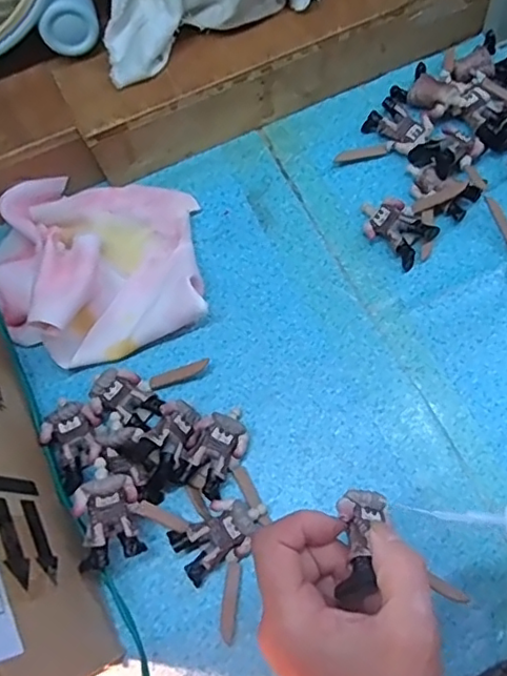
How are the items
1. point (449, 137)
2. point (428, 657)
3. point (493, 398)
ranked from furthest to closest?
point (449, 137)
point (493, 398)
point (428, 657)

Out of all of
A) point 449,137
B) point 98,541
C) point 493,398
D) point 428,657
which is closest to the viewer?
point 428,657

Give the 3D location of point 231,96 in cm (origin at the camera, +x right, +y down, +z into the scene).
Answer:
(-1.4, -18.6, 46.2)

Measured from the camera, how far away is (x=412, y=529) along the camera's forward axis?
371mm

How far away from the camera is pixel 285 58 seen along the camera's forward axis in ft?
1.464

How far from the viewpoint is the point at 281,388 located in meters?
0.416

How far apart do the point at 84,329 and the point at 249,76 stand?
223 mm

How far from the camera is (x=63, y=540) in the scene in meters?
0.366

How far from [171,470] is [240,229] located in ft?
0.619

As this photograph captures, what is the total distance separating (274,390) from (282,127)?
22.8 cm

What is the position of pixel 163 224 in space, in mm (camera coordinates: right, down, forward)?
(-65, -85, 456)

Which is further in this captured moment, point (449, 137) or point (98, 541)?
point (449, 137)

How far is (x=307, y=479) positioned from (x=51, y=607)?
0.532 ft

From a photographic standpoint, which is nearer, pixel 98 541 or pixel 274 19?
pixel 98 541

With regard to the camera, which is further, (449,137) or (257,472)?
(449,137)

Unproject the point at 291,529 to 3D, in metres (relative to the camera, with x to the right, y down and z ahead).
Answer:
(0.019, 0.088, 0.276)

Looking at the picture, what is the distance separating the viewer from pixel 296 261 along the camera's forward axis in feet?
1.474

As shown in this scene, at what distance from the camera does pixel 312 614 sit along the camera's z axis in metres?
0.255

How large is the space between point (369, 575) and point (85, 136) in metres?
0.353

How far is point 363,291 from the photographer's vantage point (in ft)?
1.419

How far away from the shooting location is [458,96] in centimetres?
44.6

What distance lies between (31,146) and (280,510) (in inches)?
12.23

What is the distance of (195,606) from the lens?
37.6 cm
